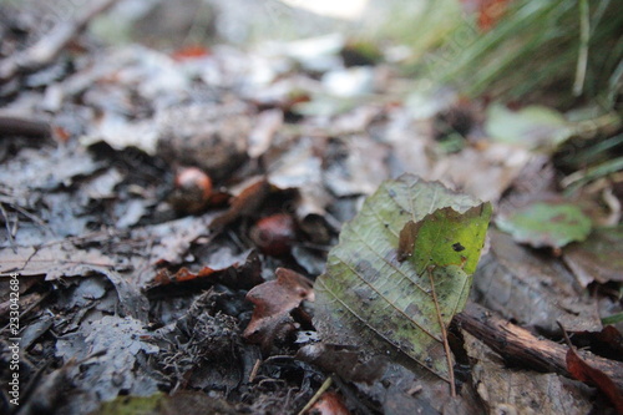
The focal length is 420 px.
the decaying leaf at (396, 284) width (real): 0.061 metres
